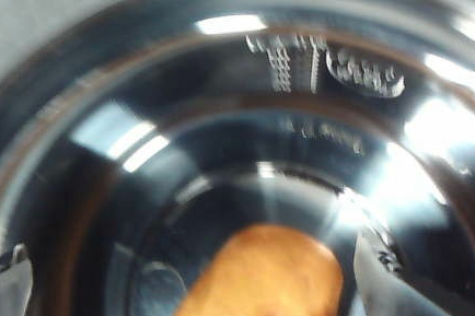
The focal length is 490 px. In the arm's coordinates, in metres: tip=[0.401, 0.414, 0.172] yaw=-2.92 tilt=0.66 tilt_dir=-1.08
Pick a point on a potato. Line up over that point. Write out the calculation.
Potato: pixel (258, 314)
Where the gripper would land: (221, 269)
Offset right in the image ≈ 0.013 m
Offset up in the image ≈ -0.015 m
Image right, in the arm's axes = (cos(yaw), sin(yaw)) = (cos(-2.92), sin(-2.92)) = (-0.976, -0.220)
Image up, in the arm's axes = (-sin(yaw), cos(yaw)) = (0.220, -0.976)
Move = offset right × image right + offset up × image up = 0.013 × (-0.976, -0.220) + (-0.015) × (0.220, -0.976) = (-0.016, 0.012) m
Goal = tip + move = (0.401, 0.414) + (-0.016, 0.012) = (0.385, 0.426) m
Distance to move = √((-0.016)² + 0.012²) = 0.02000 m
Lined up before moving (within 0.02 m)? 0.02000 ≥ 0.02, so no
